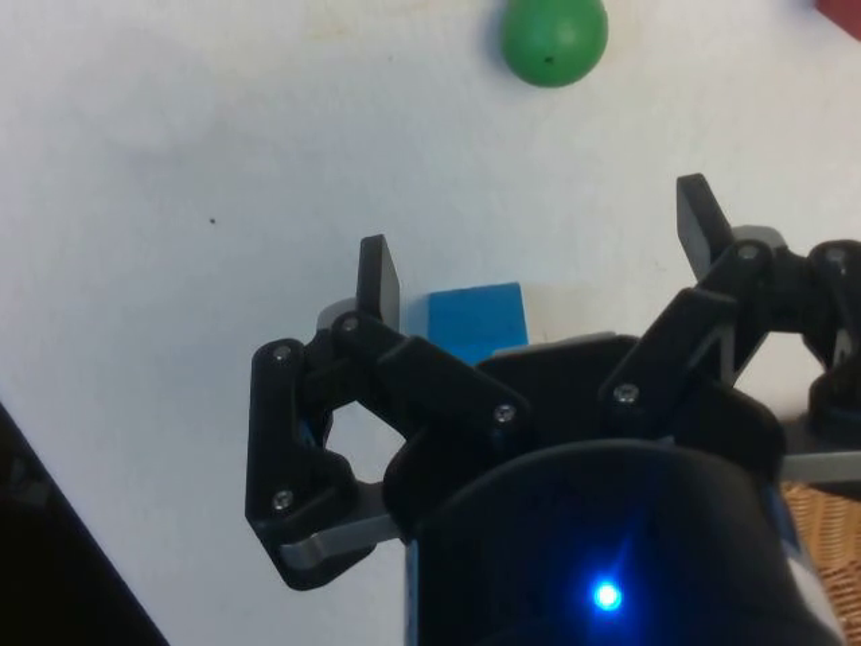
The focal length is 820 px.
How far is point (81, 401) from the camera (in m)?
0.49
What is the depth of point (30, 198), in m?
0.41
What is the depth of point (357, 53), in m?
0.36
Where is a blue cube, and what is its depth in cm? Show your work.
Position in the image: (471, 319)
Endpoints: (428, 331), (523, 319)
Apparent span = sqrt((523 - 428)**2 + (331 - 319)**2) = 96 px
Physical span ~ 4.8 cm
Depth = focal length * physical span / apparent span = 820 * 4.8 / 96 = 41.0 cm
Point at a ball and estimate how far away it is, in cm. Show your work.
Position in the image: (554, 38)
Endpoints: (501, 43), (606, 43)
Apparent span = 606 - 501 = 105 px
Physical span ~ 4.2 cm
Depth = focal length * physical span / apparent span = 820 * 4.2 / 105 = 32.8 cm
